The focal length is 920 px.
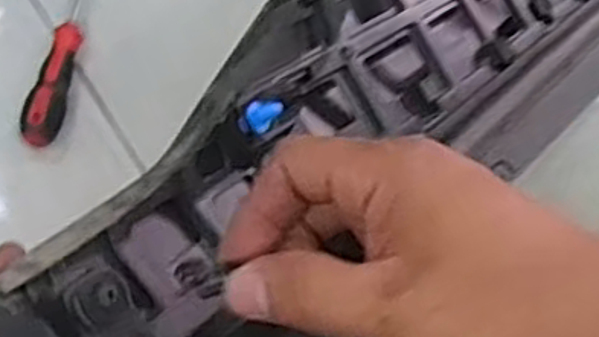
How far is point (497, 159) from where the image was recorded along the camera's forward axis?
0.472 m

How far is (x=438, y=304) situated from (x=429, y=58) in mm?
298

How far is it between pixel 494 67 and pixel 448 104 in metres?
0.069

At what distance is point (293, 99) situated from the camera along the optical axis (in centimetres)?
42.1

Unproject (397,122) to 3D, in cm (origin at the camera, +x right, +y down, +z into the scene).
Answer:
(5.1, -2.5, 49.4)

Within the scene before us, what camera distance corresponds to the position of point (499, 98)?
1.644 feet

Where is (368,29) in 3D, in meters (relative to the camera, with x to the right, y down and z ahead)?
(0.037, -0.077, 0.507)

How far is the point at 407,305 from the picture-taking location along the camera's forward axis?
262 millimetres

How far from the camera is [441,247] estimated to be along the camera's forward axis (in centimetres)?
26.2

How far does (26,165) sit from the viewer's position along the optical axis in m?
0.734

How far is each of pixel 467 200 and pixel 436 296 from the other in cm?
2.9

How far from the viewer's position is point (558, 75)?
0.538 m

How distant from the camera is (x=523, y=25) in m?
0.635

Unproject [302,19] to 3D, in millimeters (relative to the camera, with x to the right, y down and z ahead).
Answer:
(1, -77, 471)

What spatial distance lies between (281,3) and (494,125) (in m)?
0.124

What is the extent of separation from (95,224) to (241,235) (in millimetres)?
73

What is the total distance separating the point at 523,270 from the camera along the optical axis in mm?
262

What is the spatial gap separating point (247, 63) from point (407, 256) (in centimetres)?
18.1
